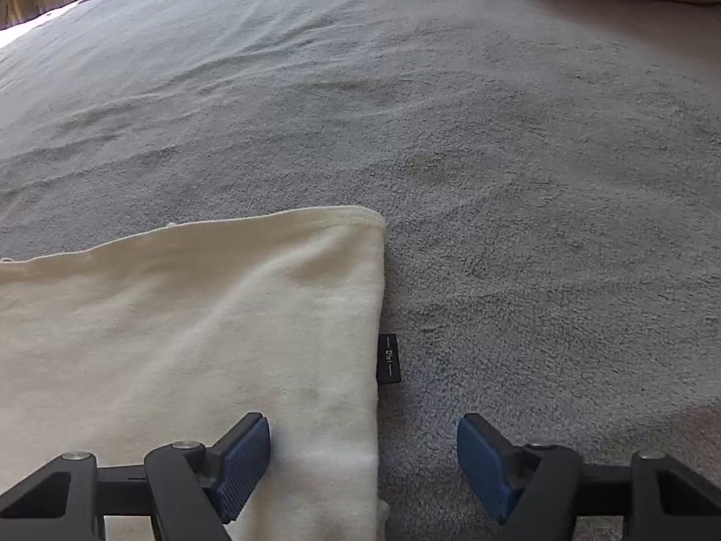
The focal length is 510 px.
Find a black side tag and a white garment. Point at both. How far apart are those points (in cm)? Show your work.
Black side tag: pixel (387, 341), depth ≈ 19.2 cm
White garment: pixel (126, 347), depth ≈ 21.0 cm
Difference across the image ≈ 11.6 cm
Depth difference = 21.0 − 19.2 = 1.8 cm
Straight-line distance = √(difference across the image² + depth difference²) = √(11.6² + 1.8²) = 11.7 cm
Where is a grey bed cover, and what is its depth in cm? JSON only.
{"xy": [613, 273], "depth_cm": 20.9}
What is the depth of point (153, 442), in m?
0.148
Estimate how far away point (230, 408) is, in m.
0.153
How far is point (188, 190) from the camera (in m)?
0.308
